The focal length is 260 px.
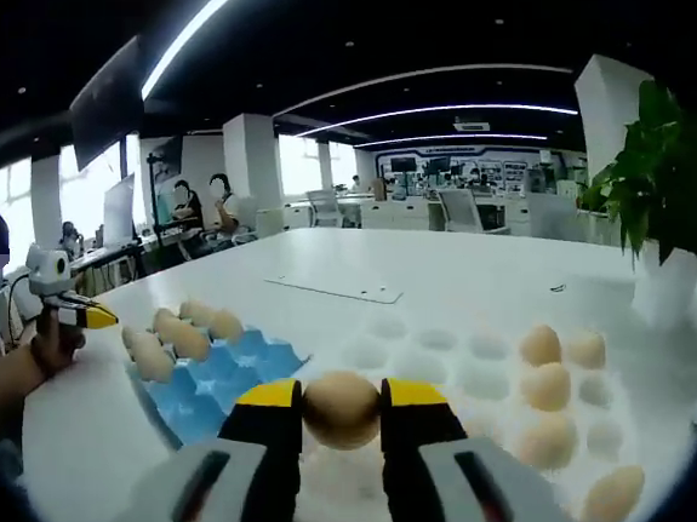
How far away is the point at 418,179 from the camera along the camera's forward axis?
208.29 inches

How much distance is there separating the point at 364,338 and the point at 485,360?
11.5cm

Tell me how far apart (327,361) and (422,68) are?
12.433ft

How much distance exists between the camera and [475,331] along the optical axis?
225 mm

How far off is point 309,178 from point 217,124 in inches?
92.52

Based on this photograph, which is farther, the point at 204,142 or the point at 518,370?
the point at 204,142

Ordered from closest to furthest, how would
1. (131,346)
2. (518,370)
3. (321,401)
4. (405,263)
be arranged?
(321,401) → (518,370) → (131,346) → (405,263)

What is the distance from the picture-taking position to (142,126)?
109.89 inches

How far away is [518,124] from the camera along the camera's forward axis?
13.138ft

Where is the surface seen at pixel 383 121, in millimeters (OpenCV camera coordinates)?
(782, -3047, 4960)

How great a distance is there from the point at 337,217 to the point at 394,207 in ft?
2.378

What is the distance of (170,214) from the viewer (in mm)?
1637

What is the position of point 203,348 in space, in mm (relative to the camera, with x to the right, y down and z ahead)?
(-145, 88, 216)

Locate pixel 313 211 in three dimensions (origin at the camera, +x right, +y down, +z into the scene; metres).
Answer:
(-0.445, -0.632, 3.186)

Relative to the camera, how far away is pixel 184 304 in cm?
30.1

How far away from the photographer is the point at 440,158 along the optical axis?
5.095 metres

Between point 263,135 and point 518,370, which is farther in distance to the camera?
point 263,135

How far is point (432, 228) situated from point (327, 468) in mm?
2567

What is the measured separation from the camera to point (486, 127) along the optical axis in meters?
4.375

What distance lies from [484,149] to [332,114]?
328.1cm

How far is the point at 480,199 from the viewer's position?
7.448 feet

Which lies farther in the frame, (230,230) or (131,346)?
(230,230)

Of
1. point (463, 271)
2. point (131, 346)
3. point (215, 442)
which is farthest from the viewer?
point (463, 271)
